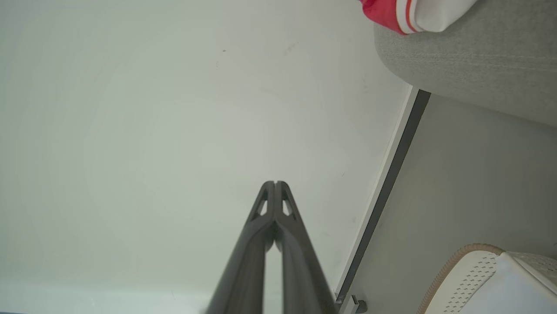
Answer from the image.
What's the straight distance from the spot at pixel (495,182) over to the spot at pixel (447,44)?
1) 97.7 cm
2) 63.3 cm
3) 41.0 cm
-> 3
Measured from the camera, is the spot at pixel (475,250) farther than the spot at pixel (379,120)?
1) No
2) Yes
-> 1
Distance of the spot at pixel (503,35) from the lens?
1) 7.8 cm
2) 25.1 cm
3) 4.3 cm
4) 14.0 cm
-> 4
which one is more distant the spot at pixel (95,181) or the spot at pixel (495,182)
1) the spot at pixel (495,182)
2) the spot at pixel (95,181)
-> 2
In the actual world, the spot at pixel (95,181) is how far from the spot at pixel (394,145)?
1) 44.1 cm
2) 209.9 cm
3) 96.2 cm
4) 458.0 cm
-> 3
